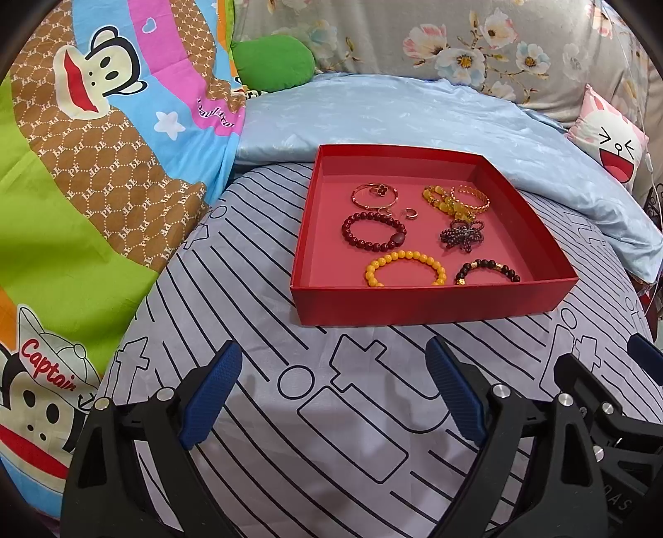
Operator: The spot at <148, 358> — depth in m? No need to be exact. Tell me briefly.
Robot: The camera is 0.17 metres from the spot at <148, 358>.
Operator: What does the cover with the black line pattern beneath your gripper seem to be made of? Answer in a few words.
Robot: Soft printed fabric
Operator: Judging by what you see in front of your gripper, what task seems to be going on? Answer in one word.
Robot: Sorting
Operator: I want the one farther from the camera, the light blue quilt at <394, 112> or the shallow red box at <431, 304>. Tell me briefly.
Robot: The light blue quilt is the more distant one.
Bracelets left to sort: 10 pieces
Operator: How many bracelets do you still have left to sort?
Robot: I have 10 pieces left to sort.
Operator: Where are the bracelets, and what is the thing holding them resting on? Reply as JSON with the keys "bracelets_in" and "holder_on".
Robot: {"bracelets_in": "red box", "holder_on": "grey patterned bedding"}
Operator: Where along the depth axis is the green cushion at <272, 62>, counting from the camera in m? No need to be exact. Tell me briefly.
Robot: Looks like 0.67 metres.
